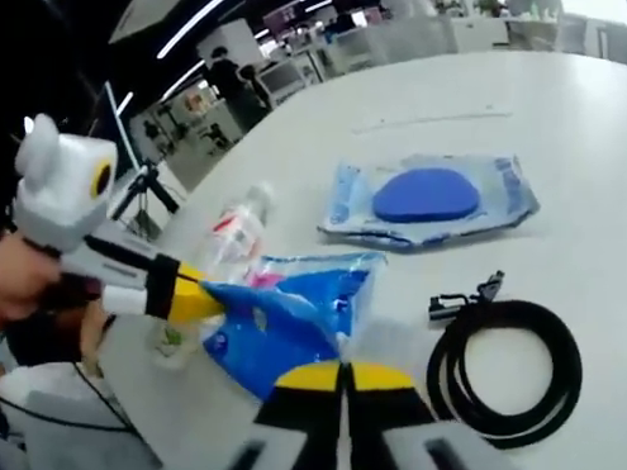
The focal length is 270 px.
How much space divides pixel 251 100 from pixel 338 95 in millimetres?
3137

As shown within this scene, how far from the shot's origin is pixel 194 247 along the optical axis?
435 millimetres

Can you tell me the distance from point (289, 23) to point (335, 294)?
372.8 centimetres

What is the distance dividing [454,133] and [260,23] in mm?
6044

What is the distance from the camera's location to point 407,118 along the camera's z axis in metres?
0.419

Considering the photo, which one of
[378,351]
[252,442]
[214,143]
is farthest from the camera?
[214,143]

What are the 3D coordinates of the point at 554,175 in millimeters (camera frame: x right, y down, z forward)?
(260, -70, 196)

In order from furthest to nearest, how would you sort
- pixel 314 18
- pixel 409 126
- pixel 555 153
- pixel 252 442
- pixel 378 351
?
pixel 314 18
pixel 409 126
pixel 555 153
pixel 378 351
pixel 252 442

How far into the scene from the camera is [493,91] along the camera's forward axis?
376mm

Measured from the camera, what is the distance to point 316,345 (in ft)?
0.452

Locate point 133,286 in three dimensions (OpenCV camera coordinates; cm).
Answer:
(-11.7, 3.2, 14.0)

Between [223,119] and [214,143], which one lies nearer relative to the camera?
[223,119]

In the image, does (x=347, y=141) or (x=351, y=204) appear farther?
(x=347, y=141)

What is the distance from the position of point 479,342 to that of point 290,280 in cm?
14.1

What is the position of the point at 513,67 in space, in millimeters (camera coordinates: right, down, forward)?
(500, -448, 436)

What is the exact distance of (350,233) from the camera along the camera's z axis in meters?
0.264

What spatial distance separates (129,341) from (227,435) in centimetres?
28.9

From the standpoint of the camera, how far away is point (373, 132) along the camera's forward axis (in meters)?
0.429

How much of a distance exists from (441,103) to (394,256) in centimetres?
36.3

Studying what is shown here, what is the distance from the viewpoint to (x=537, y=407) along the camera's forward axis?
0.089 metres

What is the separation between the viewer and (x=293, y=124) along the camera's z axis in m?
0.670

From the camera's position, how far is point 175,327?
22.0 cm

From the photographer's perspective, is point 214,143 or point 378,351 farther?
point 214,143
